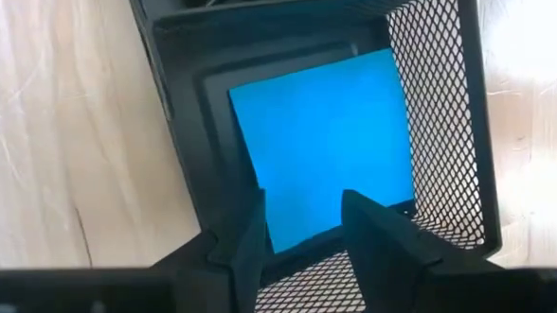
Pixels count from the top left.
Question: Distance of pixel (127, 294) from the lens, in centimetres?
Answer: 3.3 cm.

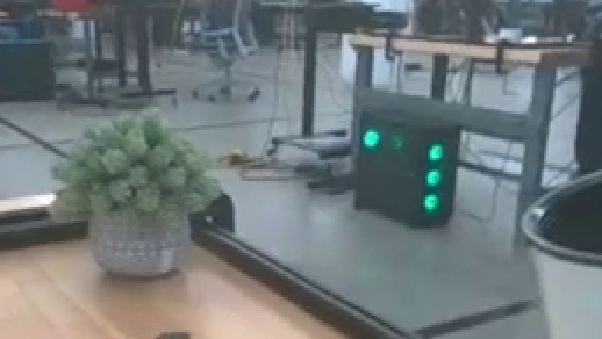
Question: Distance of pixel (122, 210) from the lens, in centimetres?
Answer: 61.9 cm.

